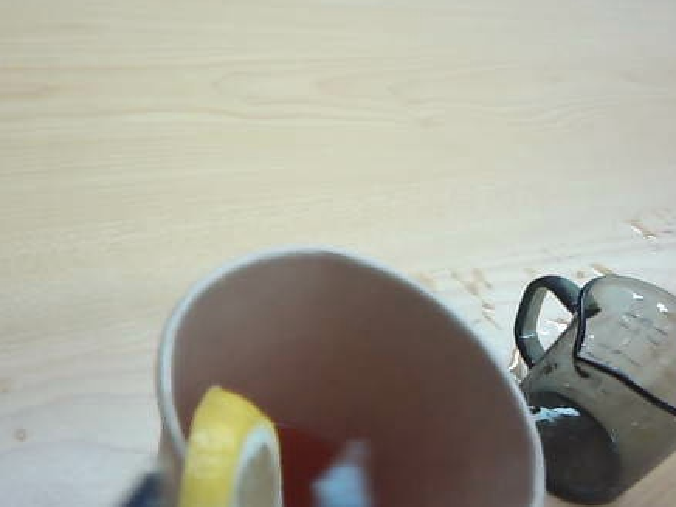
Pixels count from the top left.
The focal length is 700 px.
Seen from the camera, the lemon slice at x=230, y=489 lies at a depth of 10.0 centimeters.
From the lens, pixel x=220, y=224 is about 29.3 centimeters away.
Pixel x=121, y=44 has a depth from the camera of 36.3 centimeters.
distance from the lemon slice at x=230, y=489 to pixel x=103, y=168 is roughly 22.0 centimeters
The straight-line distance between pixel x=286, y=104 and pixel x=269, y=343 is 23.3 centimeters.
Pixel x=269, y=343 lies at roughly 16.7 centimeters from the camera.
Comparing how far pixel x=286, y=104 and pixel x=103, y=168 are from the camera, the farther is pixel x=286, y=104.
